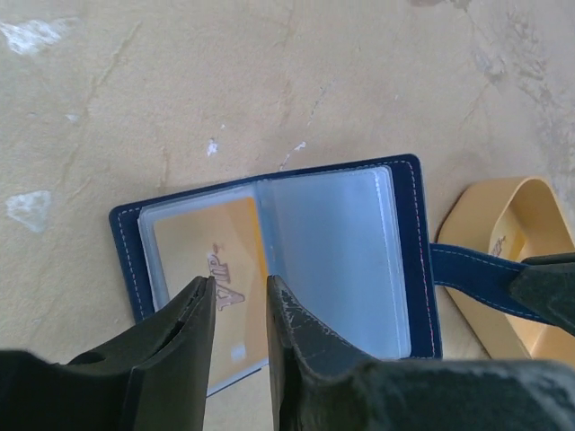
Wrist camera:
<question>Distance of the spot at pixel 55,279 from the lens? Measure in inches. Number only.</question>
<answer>6.1</answer>
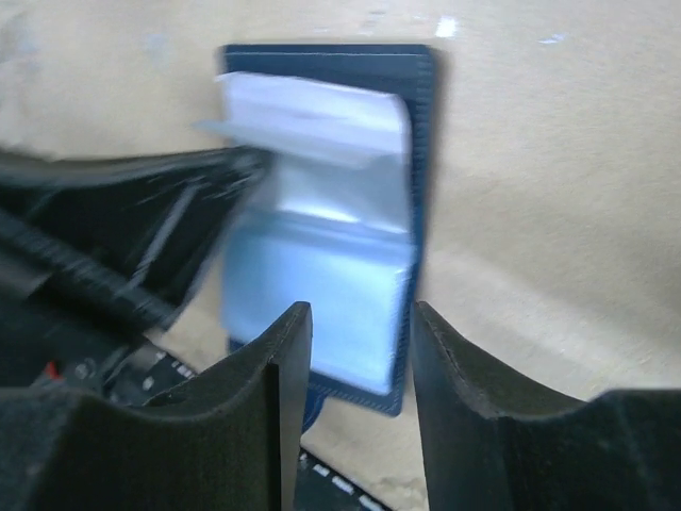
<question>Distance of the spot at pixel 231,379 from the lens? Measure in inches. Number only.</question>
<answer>3.3</answer>
